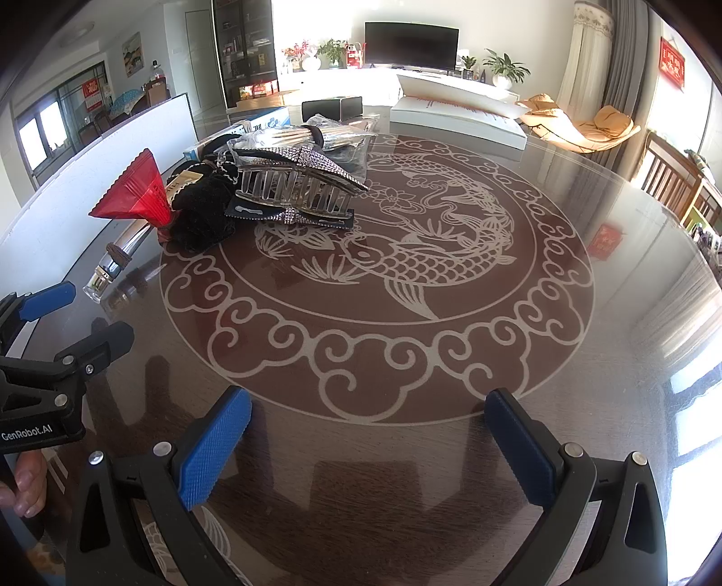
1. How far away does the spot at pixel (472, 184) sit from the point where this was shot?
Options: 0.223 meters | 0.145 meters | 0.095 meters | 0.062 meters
0.223 meters
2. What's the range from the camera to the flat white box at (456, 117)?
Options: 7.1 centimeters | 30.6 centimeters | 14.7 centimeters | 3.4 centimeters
30.6 centimeters
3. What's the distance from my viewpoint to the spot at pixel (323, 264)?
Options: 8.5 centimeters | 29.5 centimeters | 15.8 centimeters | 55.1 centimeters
15.8 centimeters
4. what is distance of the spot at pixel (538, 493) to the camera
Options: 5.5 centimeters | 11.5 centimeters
5.5 centimeters
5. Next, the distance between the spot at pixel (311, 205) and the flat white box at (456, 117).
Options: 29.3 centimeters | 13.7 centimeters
29.3 centimeters
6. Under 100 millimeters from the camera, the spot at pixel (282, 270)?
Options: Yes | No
No
